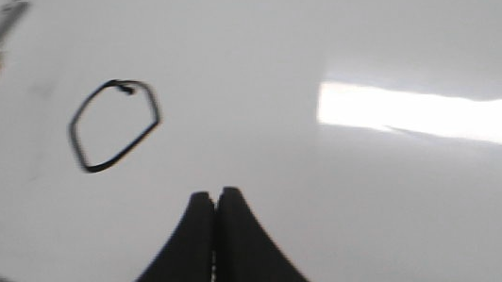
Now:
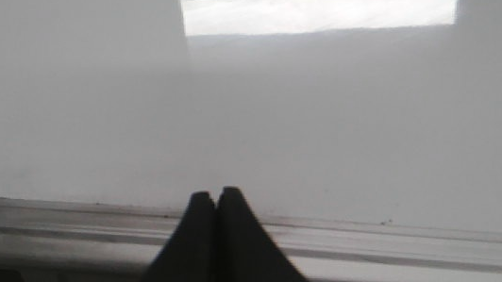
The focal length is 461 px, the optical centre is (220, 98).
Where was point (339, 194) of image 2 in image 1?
out of view
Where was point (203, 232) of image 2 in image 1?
on the gripper
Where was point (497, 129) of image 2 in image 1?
out of view
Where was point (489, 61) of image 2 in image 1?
out of view
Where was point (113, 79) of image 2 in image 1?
out of view
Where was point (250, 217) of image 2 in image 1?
on the gripper
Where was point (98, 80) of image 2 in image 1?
out of view
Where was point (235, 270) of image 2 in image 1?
on the gripper
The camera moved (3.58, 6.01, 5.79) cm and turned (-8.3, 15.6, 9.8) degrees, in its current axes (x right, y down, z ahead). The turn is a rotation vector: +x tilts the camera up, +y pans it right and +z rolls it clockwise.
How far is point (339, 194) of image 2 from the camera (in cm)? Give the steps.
In image 1: out of view, so can't triangulate
Estimated depth ≈ 15.9 cm
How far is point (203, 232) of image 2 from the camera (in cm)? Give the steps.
In image 1: it moves with the camera, so can't triangulate
Estimated depth ≈ 9.1 cm
